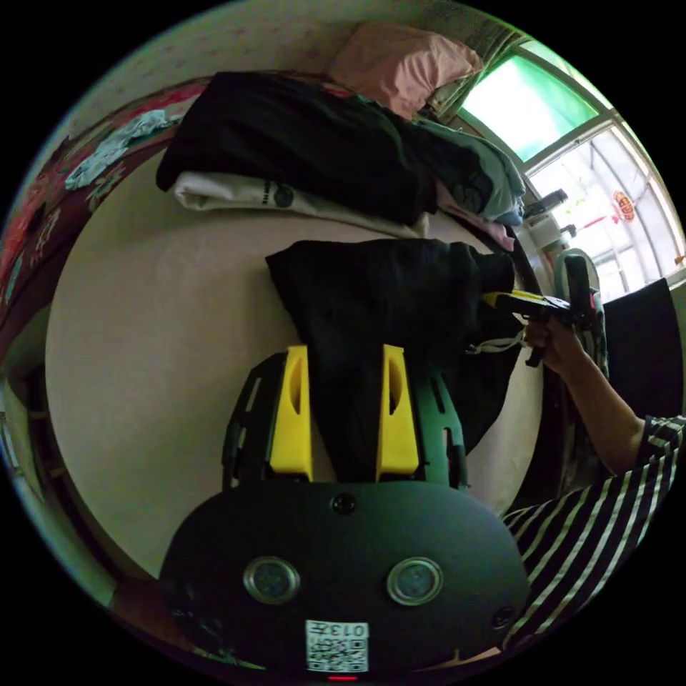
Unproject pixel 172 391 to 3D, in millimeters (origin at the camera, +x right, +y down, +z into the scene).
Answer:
(-149, 37, 131)

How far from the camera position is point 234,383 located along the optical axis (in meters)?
0.15

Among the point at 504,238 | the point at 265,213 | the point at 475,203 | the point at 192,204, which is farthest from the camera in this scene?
the point at 504,238

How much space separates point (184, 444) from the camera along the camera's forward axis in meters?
0.13

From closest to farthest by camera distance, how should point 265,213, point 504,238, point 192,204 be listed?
point 192,204 → point 265,213 → point 504,238

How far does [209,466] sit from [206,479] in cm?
1.5

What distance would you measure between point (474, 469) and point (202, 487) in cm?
36.7

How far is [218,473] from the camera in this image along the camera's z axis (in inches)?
5.20

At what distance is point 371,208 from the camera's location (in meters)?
0.22

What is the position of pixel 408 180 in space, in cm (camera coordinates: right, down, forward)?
(8.4, -22.7, 20.6)

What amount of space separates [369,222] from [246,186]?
16.1 cm

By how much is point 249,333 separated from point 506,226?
2.241 ft

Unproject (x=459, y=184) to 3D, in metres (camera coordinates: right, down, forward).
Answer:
(0.222, -0.323, 0.275)

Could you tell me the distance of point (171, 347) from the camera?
0.14m

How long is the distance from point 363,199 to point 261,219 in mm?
126

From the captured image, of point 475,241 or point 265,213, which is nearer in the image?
point 265,213

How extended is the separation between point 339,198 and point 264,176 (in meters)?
0.09

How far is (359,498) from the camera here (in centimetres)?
4.7

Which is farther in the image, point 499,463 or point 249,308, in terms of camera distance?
point 499,463

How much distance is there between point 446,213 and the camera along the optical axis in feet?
1.14

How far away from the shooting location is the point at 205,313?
0.15m

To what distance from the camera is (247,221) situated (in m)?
0.18

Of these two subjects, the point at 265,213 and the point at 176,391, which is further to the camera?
the point at 265,213
